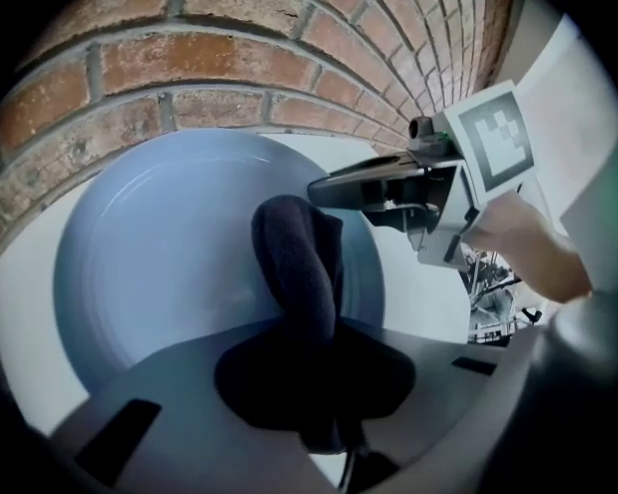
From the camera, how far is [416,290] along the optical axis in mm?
251

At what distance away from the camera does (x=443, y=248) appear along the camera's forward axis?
11.1 cm

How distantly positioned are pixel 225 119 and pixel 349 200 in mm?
181

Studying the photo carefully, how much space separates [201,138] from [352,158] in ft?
0.948

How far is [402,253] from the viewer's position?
263mm

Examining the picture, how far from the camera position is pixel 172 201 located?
0.106 m

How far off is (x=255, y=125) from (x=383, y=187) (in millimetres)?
196

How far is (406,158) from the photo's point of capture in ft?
0.341

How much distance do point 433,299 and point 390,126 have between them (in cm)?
50.7

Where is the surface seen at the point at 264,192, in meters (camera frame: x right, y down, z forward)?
(-0.048, -0.058, 0.151)

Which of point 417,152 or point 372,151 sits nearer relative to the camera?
point 417,152

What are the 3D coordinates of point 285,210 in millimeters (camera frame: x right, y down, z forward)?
(-16, -25, 100)

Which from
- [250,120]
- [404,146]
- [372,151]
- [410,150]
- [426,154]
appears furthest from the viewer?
[404,146]

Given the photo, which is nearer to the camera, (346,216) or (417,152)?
(417,152)

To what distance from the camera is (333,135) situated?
11.28 inches

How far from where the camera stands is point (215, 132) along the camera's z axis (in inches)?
4.29

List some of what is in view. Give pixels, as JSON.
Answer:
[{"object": "plate", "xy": [173, 244]}, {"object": "dark navy cloth", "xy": [297, 263]}]

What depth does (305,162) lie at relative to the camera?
152mm
